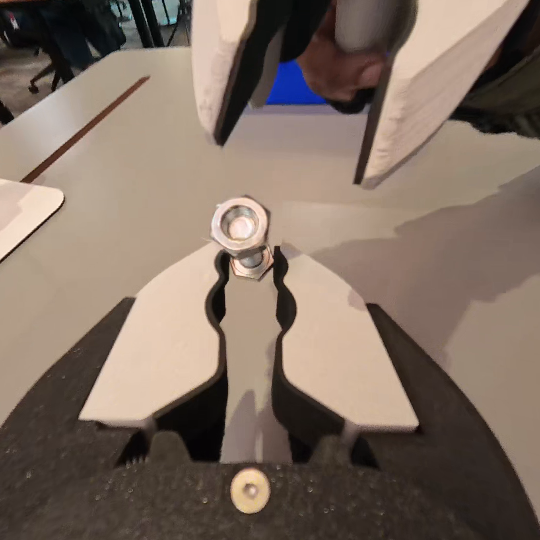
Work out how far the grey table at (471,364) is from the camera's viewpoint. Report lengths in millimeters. Depth: 204 mm.
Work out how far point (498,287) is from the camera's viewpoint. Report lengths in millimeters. Depth: 237 mm.
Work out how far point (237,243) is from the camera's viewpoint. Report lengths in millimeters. Depth: 93 mm.
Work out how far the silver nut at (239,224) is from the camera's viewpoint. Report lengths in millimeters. Depth: 96 mm.
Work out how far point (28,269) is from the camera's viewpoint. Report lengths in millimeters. Depth: 291 mm.
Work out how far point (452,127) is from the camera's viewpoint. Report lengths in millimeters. Depth: 378 mm.
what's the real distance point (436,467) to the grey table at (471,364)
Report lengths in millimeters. The distance is about 175 mm.
